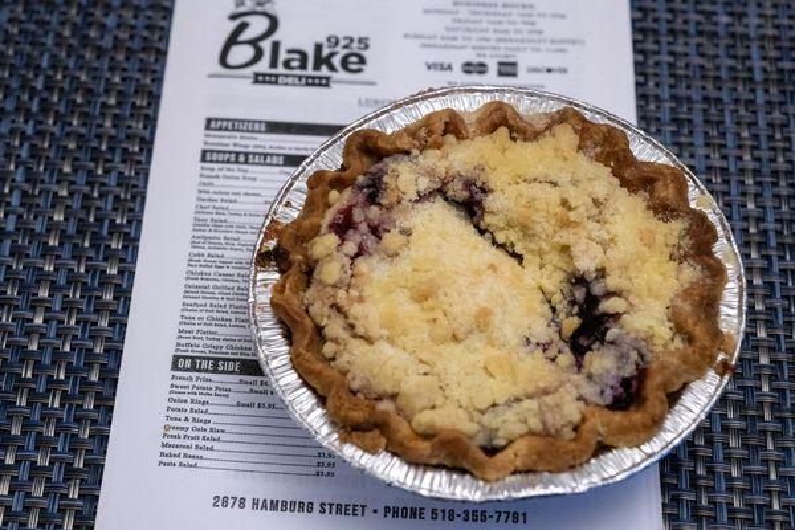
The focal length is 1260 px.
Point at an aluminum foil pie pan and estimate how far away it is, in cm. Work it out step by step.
Pixel: (444, 476)
Endpoints: (253, 277), (734, 361)
Size in the image = √((734 − 253)² + (361 − 277)²) = 488 px
Physical size ≈ 19.6 cm
Depth = focal length × physical size ÷ size in the image = 1260 × 19.6 ÷ 488 = 50.6 cm
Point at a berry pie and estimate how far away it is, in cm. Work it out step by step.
Pixel: (497, 289)
Endpoints: (274, 289), (720, 297)
Size in the image = √((720 − 274)² + (297 − 289)²) = 446 px
Physical size ≈ 18.1 cm
Depth = focal length × physical size ÷ size in the image = 1260 × 18.1 ÷ 446 = 51.1 cm
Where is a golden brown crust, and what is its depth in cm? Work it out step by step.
Pixel: (595, 416)
Endpoints: (273, 297), (718, 305)
Size in the image = √((718 − 273)² + (305 − 297)²) = 445 px
Physical size ≈ 17.7 cm
Depth = focal length × physical size ÷ size in the image = 1260 × 17.7 ÷ 445 = 50.1 cm
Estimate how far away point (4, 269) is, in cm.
60.4
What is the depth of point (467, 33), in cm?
64.7
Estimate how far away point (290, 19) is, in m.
0.652
